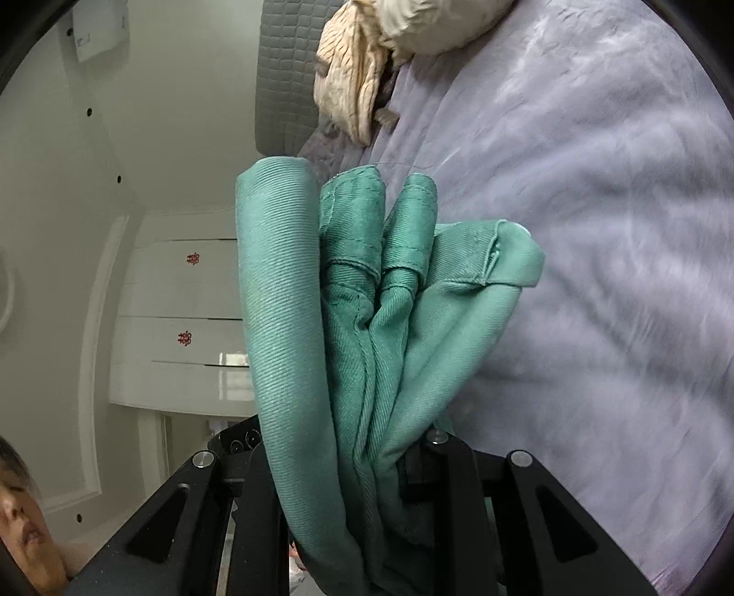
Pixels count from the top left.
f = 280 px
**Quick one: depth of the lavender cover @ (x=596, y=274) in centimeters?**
Depth: 12.7 centimetres.

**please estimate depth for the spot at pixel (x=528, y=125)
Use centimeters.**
I'd say 15.6 centimetres.

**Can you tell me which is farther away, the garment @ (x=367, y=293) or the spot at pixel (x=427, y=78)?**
The spot at pixel (x=427, y=78), by depth.

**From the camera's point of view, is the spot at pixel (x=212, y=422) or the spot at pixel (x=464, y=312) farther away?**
The spot at pixel (x=212, y=422), it's more distant.

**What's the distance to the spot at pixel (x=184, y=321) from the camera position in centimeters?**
Close to 190.8 centimetres.

